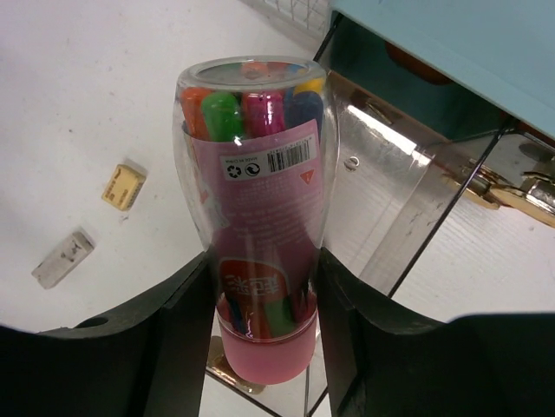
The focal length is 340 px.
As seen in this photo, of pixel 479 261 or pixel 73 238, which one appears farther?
pixel 73 238

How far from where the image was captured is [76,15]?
282 mm

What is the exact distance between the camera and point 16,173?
0.30 m

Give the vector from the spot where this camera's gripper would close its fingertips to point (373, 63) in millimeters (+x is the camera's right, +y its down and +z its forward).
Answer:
(56, -98, 33)

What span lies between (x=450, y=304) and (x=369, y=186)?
115mm

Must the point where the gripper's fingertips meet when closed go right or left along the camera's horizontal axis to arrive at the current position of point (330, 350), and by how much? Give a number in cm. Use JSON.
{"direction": "right", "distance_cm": 2.1}

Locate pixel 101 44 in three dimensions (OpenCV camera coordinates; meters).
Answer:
(-0.148, -0.138, 0.282)

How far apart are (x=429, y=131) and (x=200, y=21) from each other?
0.20 metres

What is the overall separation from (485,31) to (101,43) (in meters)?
0.28

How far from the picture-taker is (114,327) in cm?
6.7

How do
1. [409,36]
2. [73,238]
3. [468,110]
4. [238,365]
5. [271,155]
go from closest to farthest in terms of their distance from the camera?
[271,155] < [409,36] < [238,365] < [468,110] < [73,238]

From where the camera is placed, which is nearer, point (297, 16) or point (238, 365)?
point (238, 365)

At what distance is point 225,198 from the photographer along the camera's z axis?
0.334ft

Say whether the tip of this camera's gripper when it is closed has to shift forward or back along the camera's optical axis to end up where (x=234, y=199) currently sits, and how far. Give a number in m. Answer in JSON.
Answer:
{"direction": "back", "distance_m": 0.048}

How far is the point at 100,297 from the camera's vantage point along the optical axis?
11.92 inches

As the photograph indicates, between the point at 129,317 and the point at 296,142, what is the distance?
61 mm

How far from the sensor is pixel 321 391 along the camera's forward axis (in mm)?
290

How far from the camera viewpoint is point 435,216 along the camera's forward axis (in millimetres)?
267

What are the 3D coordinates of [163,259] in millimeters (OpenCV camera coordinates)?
(-99, 41, 293)

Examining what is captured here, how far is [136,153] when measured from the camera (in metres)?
0.29

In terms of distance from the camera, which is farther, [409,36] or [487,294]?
[487,294]

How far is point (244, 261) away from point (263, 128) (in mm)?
45

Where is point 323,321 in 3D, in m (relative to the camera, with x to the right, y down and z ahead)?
(0.015, 0.039, 0.120)

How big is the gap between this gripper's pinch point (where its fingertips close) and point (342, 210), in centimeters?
13.9

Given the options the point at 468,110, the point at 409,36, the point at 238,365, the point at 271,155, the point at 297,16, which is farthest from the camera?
the point at 297,16

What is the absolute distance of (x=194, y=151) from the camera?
9.8cm

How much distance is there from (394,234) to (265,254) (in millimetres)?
187
